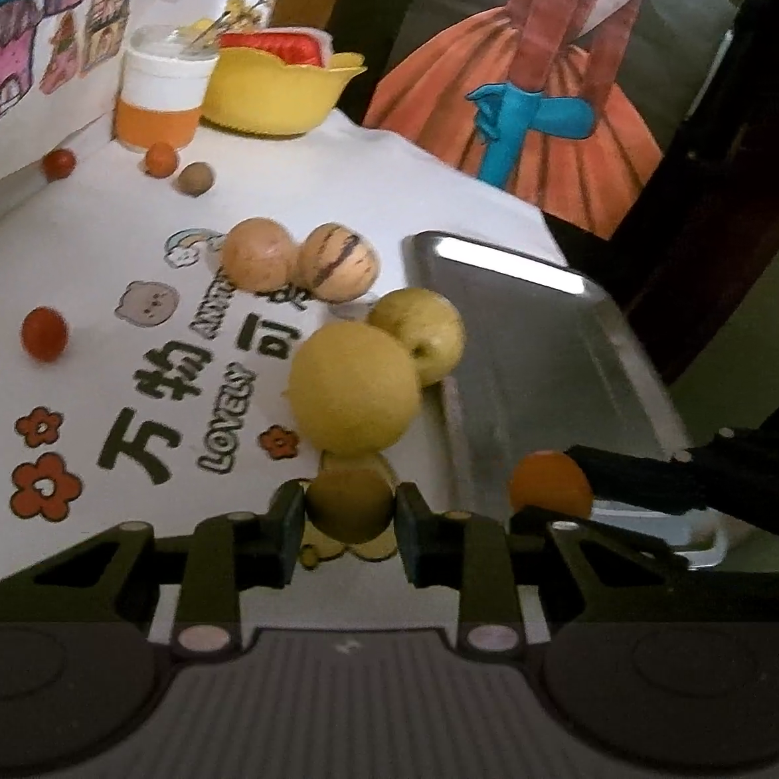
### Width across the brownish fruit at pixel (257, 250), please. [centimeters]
About 4.4 centimeters.

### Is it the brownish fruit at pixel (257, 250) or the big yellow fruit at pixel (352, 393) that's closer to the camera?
The big yellow fruit is closer.

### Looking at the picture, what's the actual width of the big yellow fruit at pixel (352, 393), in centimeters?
Probably around 5.6 centimeters.

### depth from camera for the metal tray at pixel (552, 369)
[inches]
I'd say 13.3 inches.

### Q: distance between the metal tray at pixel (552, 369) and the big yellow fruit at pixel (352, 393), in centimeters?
My estimate is 20.1 centimeters.

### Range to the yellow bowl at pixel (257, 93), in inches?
Its depth is about 16.4 inches.

